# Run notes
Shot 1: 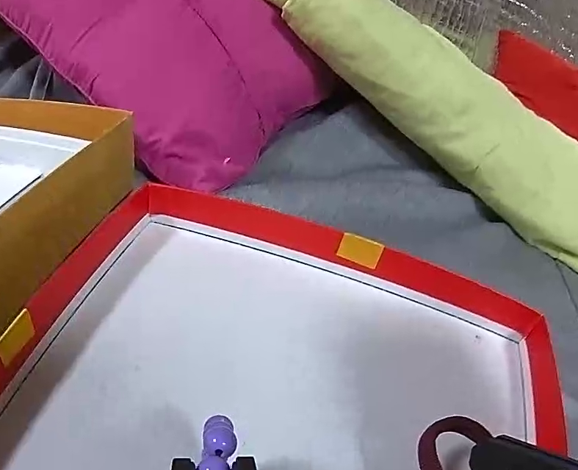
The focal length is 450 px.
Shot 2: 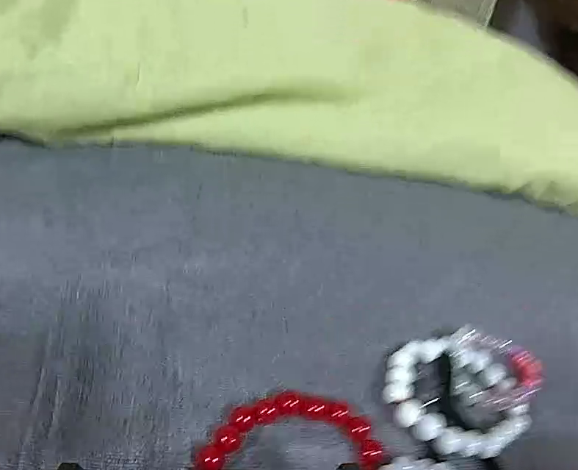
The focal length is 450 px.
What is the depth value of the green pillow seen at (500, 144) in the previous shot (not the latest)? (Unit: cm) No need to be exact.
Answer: Its depth is about 41 centimetres.
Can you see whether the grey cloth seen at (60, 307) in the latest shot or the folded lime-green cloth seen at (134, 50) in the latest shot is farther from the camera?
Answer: The farther one is the folded lime-green cloth.
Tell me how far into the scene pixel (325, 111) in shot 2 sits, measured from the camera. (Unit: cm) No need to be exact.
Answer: Maybe 29 centimetres.
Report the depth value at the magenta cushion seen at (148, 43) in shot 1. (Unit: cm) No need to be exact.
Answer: Looks like 33 centimetres.
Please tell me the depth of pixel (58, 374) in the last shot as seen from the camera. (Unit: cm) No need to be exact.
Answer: The camera is 15 centimetres from pixel (58, 374) in the last shot.
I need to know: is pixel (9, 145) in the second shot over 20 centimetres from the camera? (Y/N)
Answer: Y
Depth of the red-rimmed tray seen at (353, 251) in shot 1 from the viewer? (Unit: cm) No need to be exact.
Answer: Depth: 27 centimetres.
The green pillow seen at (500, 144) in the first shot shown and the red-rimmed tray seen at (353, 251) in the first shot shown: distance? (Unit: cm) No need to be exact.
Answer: My estimate is 25 centimetres.
